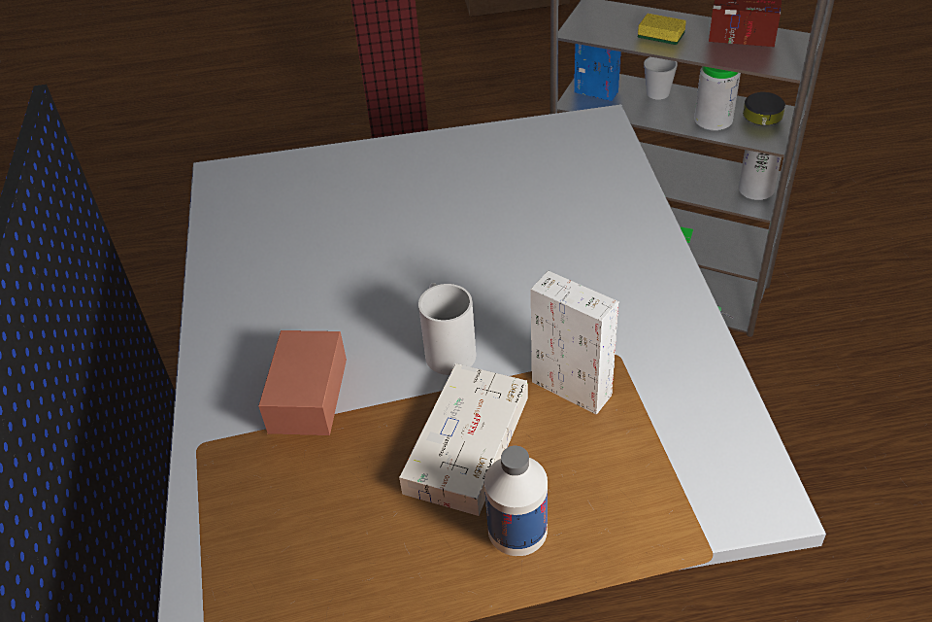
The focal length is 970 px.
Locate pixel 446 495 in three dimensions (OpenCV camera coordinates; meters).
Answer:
(-0.023, 0.217, 1.148)

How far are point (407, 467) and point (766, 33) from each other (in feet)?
4.233

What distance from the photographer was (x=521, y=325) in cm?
137.1

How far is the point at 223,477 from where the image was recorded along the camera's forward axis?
47.87 inches

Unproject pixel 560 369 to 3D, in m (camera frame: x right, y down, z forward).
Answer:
(0.120, 0.075, 1.238)

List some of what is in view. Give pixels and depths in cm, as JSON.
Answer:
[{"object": "bottle", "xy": [516, 502], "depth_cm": 104.4}]

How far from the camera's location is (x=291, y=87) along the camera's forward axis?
3.314 m

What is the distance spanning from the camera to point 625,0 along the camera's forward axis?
360.2cm

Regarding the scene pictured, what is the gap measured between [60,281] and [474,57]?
2167 millimetres

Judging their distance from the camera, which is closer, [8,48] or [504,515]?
[504,515]

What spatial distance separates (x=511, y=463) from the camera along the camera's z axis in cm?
103.2

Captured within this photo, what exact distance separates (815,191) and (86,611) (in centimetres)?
219.9

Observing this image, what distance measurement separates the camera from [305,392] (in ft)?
4.036

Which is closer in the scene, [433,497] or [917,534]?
[433,497]

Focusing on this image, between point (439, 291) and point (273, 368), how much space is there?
239mm

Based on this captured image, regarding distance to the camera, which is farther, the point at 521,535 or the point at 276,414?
the point at 276,414

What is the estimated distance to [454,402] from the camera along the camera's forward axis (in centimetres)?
123.2

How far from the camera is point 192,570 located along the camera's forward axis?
1127mm
